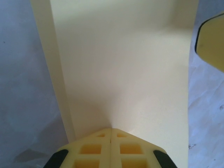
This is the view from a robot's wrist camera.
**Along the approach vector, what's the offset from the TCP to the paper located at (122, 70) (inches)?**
Approx. 0.5 in.

